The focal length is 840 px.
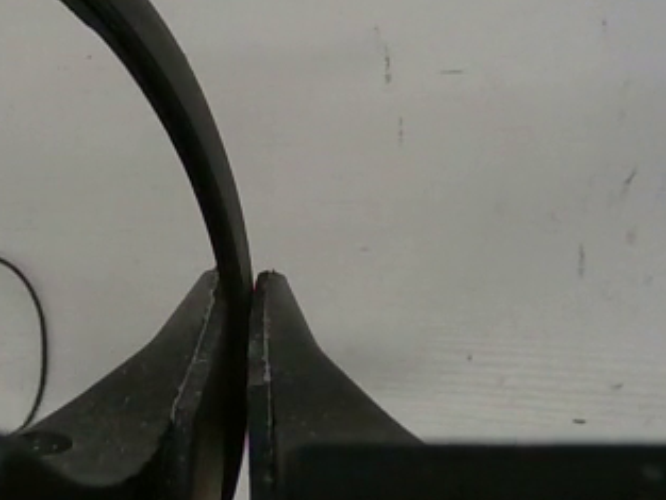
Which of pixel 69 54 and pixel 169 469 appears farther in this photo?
pixel 69 54

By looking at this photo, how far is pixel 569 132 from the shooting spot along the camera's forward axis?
0.392 m

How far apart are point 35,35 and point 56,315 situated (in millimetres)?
168

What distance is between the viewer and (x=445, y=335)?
0.378 meters

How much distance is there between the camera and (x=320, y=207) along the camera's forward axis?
405 millimetres

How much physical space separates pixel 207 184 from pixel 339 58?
12.60 inches

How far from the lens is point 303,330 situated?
0.114 meters

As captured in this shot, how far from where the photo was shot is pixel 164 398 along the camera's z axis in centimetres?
8.8

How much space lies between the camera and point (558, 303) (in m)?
0.373

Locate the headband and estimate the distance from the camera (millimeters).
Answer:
[141, 41], 110 millimeters

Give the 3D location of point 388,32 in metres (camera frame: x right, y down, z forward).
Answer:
(0.028, -0.111, 0.423)

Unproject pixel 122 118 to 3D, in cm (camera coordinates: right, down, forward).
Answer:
(-11.4, -7.1, 43.9)

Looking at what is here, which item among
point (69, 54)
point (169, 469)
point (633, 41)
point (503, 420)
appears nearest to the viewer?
point (169, 469)

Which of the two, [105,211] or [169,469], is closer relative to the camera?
[169,469]

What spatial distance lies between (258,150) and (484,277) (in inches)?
5.06

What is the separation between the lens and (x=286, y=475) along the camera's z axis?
0.108 feet

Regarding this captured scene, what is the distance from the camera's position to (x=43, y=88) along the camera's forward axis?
1.490ft

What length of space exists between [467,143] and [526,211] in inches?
1.71
